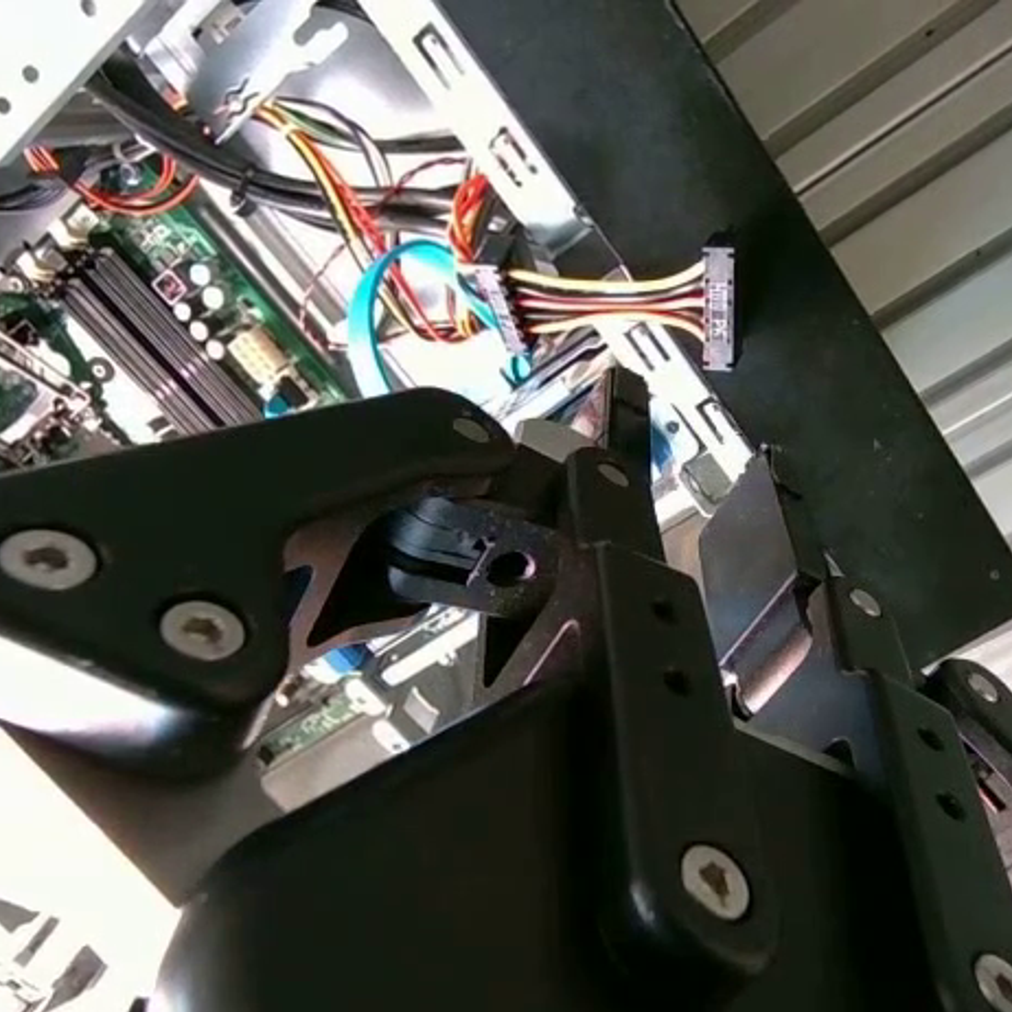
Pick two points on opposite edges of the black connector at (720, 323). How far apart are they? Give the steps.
Real size ≈ 2.4 cm
Edge pixels: (720, 242), (720, 369)
Size in pixels = 369 - 242 = 127 px
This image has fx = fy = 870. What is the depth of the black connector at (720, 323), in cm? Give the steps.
Distance from the camera = focal length · real size / size in pixels = 870 · 2.4 / 127 = 16.4 cm
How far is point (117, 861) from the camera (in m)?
0.061
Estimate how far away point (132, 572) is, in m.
0.069
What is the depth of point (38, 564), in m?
0.067
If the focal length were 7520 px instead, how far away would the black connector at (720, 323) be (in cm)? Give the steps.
Distance from the camera = focal length · real size / size in pixels = 7520 · 2.4 / 127 = 142.1 cm
